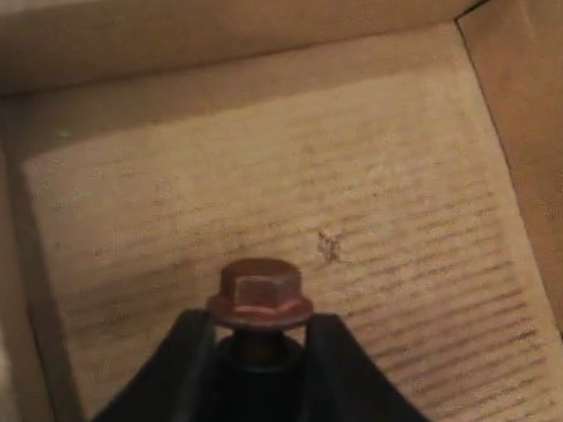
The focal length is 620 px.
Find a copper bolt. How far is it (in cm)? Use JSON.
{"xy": [259, 299], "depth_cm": 10.8}
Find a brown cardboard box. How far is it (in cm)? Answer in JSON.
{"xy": [416, 102], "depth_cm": 18.3}
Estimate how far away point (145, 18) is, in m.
0.134
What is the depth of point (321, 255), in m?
0.167
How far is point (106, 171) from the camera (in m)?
0.154
